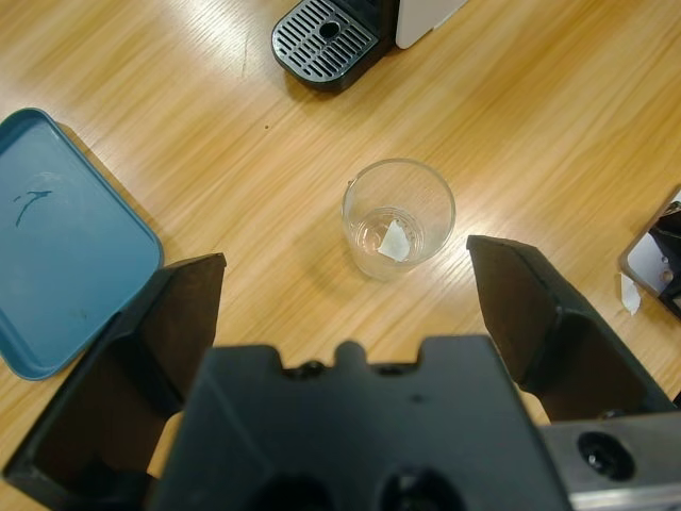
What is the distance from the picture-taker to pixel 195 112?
0.311 m

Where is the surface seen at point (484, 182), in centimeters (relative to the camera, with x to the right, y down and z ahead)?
(12.6, -8.6, 29.0)

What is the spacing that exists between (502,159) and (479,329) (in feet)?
0.520

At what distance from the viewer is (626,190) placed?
28.3cm

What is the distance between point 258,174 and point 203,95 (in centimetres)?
10.2

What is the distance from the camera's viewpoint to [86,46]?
1.072 ft

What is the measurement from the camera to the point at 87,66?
32.3cm

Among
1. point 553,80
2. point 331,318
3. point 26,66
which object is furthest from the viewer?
point 26,66

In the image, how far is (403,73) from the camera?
0.308 m

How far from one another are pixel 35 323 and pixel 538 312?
398mm

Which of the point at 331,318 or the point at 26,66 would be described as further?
the point at 26,66

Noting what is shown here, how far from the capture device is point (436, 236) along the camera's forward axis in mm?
235

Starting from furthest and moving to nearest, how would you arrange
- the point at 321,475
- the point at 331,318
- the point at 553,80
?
the point at 553,80 > the point at 331,318 > the point at 321,475

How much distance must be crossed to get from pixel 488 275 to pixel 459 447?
0.258 ft

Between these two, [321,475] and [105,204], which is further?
[105,204]

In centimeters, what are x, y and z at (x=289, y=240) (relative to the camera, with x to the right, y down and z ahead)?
(-5.3, -3.3, 29.1)

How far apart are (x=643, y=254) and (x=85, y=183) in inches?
20.25

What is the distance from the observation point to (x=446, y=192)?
208 mm

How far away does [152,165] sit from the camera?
305 mm

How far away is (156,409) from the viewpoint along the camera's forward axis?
0.083 meters

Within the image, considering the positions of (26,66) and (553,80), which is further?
(26,66)

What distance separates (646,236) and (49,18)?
25.78 inches

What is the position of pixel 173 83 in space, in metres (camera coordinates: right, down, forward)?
(-0.175, -0.194, 0.316)
